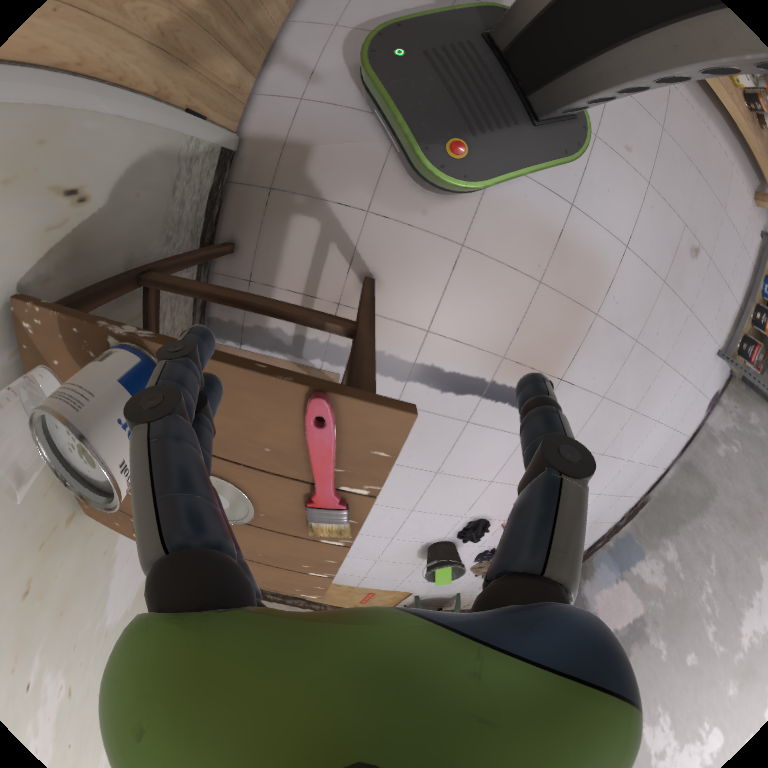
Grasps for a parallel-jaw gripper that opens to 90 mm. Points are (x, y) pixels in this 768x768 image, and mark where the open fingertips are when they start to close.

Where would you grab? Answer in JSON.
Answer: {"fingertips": [[305, 476], [345, 479]]}

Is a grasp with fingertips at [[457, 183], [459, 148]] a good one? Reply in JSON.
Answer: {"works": false, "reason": "finger_hits_object"}

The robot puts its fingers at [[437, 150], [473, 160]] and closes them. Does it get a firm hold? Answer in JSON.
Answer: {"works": false, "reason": "slips"}

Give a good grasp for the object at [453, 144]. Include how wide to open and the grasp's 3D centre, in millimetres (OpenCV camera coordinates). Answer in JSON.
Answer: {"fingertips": [[448, 138], [466, 157]], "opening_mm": 57, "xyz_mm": [153, -490, 496]}

